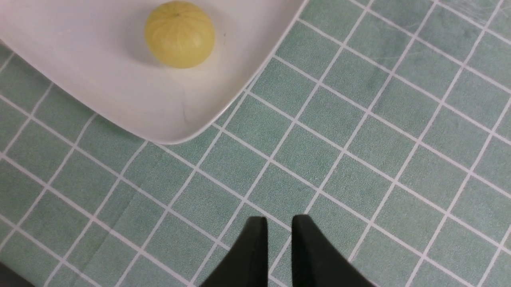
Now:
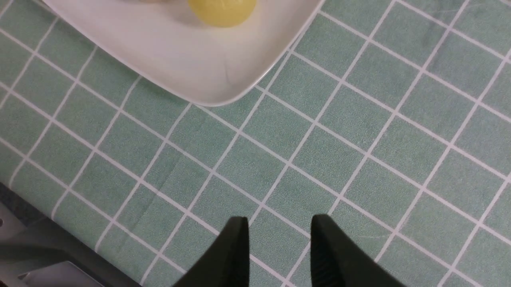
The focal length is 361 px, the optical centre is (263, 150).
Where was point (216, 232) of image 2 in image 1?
[170, 270]
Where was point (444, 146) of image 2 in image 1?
[389, 182]
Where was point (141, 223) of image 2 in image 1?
[93, 262]
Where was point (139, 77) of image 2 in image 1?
[94, 114]
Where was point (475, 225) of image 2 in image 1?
[420, 258]
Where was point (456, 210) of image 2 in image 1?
[402, 244]
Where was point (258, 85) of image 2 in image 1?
[216, 123]
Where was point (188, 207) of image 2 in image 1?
[141, 245]
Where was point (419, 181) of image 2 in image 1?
[367, 216]
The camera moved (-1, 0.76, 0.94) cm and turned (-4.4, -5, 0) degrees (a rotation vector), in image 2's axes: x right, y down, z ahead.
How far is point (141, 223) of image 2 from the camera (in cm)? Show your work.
Match in image 1: (93, 262)
Lens distortion: small
With the camera's turn undone = (93, 262) rotated by (4.4, 5, 0) degrees = (133, 229)
Shift in x = 133 - 141 = -8 px, too small to triangulate
Estimated depth ~ 30.8 cm
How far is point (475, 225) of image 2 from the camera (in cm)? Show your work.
Match in image 1: (420, 258)
Lens distortion: small
With the camera's turn undone = (420, 258) rotated by (4.4, 5, 0) degrees = (455, 232)
Shift in x = 455 - 475 = -20 px
Pixels from centre = 455 - 263 = 192 px
Depth = (focal length * move right - pixels from centre * move ahead) / shift = (361 * (-1) - 192 * 0.94) / (-20) = (-361 - 180.48) / (-20) = -541.48 / (-20) = 27.1 cm
